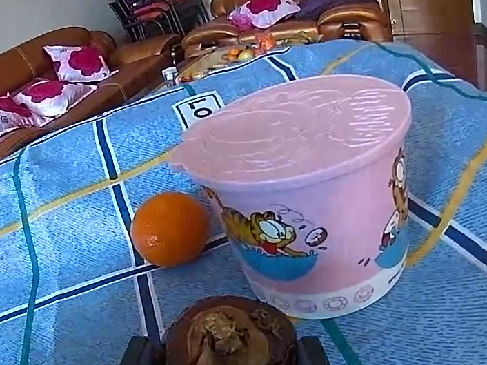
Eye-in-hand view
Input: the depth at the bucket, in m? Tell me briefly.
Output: Roughly 0.142 metres.
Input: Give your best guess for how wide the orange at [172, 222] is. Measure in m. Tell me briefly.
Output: Somewhere near 0.047 metres.
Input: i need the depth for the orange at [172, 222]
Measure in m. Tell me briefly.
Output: Roughly 0.239 metres.
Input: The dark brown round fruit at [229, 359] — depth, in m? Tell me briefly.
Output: Depth: 0.106 metres.
